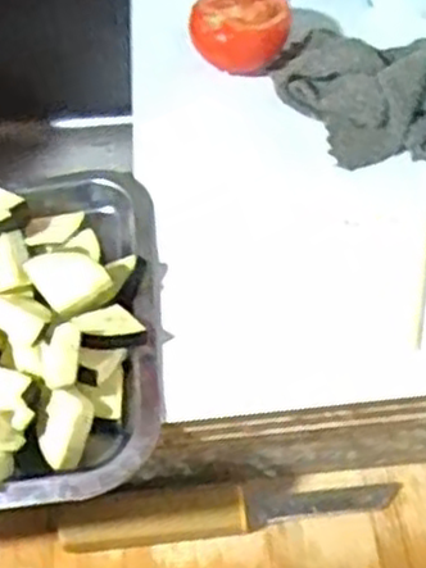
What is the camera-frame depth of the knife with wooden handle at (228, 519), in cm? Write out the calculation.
Edges: (58, 527), (399, 489)
Real span across the view ≈ 18.2 cm
Span in the image = √((399 - 58)² + (527 - 489)²) = 343 px
Focal length ≈ 890 px
Depth = focal length × real span / span in the image = 890 × 18.2 / 343 = 47.2 cm
